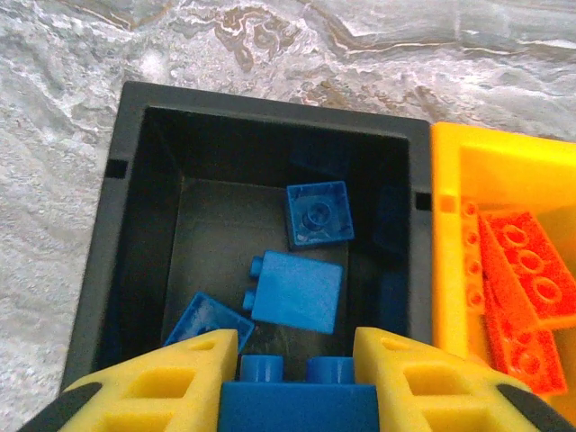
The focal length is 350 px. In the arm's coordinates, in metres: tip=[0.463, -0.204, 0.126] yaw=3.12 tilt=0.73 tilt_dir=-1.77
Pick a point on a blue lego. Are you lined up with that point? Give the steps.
Blue lego: pixel (297, 400)
Spot straight below the gripper: (297, 349)
Error right in the picture ≈ -0.004 m
Error up in the picture ≈ -0.008 m
Picture right, in the arm's axes = (cos(yaw), sin(yaw)) = (cos(3.12), sin(3.12)) = (-1.000, 0.022)
Picture up, in the arm's axes = (-sin(yaw), cos(yaw)) = (-0.022, -1.000)
Move = error right · picture right + error up · picture up = -0.004 · (-1.000, 0.022) + (-0.008) · (-0.022, -1.000) = (0.004, 0.008) m
Target = tip + move = (0.463, -0.204) + (0.004, 0.008) = (0.467, -0.196) m
Length of the move = √(0.004² + 0.008²) = 0.009 m
Lined up (within 0.02 m)? 0.009 < 0.02, so yes
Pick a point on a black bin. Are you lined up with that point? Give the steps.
Black bin: pixel (270, 112)
Spot straight below the gripper: (297, 349)
Error right in the picture ≈ -0.007 m
Error up in the picture ≈ 0.083 m
Picture right, in the arm's axes = (cos(yaw), sin(yaw)) = (cos(3.12), sin(3.12)) = (-1.000, 0.022)
Picture up, in the arm's axes = (-sin(yaw), cos(yaw)) = (-0.022, -1.000)
Move = error right · picture right + error up · picture up = -0.007 · (-1.000, 0.022) + 0.083 · (-0.022, -1.000) = (0.005, -0.083) m
Target = tip + move = (0.463, -0.204) + (0.005, -0.083) = (0.468, -0.287) m
Length of the move = √(0.005² + (-0.083)²) = 0.083 m
Lined up (within 0.02 m)? 0.083 ≥ 0.02, so no
